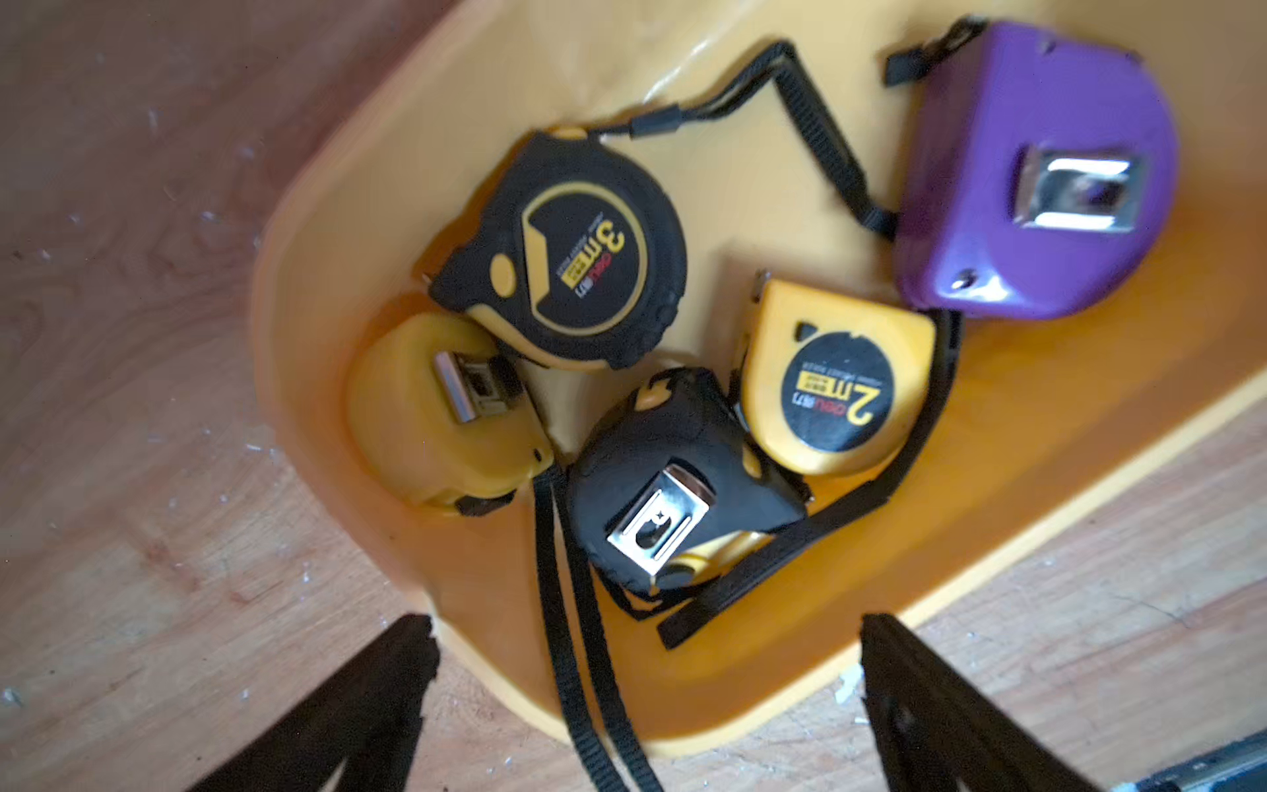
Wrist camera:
Question: Quick one: is the black tape measure seen at <569, 270> under 1 inch wide?
Answer: No.

Question: What depth does the camera see the black tape measure seen at <569, 270> at (inches)?
Answer: 4.8 inches.

